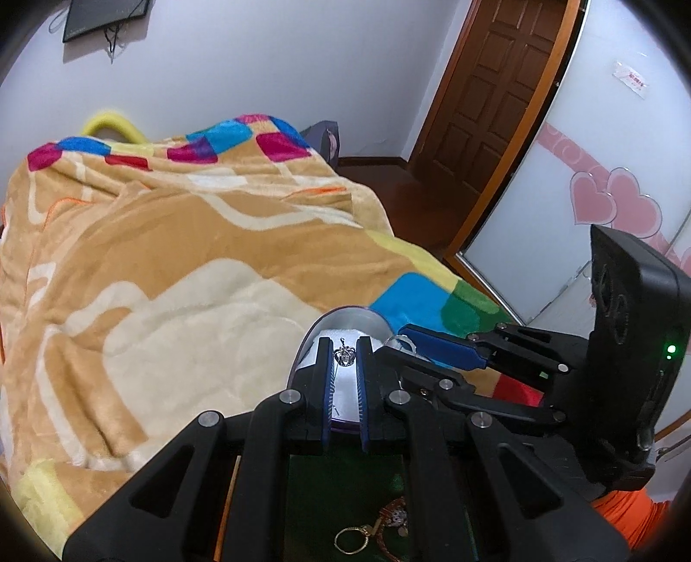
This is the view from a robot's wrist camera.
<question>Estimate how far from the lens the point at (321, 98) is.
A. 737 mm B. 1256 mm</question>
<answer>B.</answer>
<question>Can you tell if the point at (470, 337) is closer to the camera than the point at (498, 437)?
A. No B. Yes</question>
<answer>A.</answer>
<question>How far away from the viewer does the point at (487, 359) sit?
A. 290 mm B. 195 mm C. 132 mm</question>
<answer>C.</answer>
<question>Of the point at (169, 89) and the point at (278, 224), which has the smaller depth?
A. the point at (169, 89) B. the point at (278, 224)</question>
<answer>B.</answer>
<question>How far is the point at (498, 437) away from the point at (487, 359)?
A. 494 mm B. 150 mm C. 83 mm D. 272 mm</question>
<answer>C.</answer>
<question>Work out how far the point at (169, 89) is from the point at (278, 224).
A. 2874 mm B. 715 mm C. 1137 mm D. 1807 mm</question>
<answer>C.</answer>
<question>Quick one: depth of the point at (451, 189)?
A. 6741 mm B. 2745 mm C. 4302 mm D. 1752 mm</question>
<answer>D.</answer>
